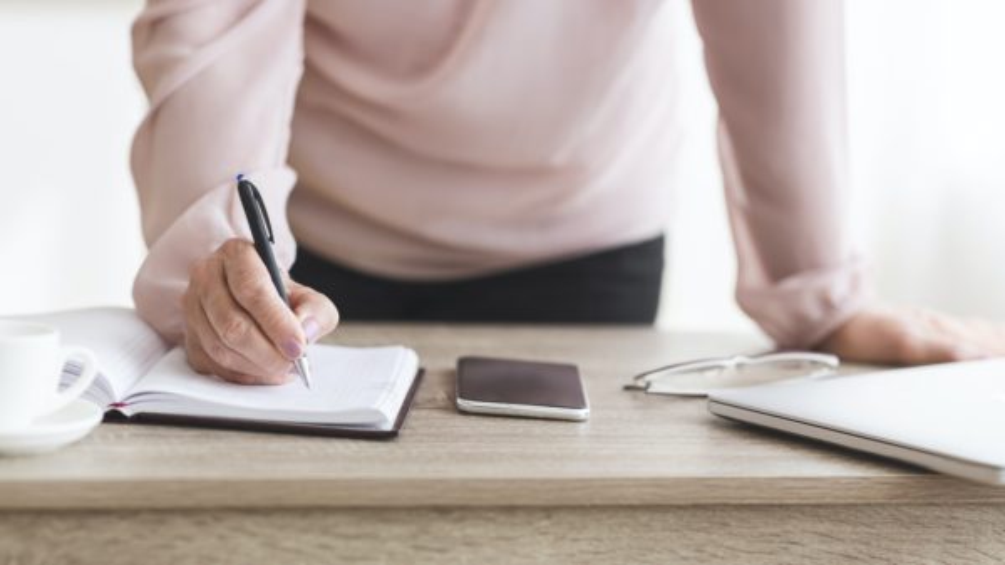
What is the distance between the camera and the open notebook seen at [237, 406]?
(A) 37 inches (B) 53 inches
(A) 37 inches
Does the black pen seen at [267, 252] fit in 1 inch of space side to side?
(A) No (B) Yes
(B) Yes
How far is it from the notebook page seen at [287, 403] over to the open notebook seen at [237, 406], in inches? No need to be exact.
1 inch
